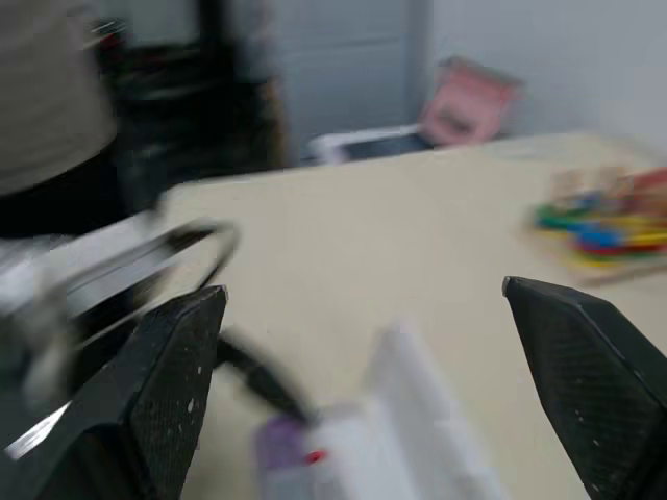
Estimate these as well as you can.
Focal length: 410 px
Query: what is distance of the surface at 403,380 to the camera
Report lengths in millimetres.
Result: 272 millimetres
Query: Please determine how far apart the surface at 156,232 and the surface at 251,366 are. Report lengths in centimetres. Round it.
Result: 9 centimetres
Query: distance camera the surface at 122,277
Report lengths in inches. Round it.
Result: 6 inches
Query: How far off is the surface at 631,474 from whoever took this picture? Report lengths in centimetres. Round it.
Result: 6 centimetres
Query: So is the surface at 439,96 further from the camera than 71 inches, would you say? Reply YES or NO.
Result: NO
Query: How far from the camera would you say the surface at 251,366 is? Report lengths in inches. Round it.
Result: 8 inches
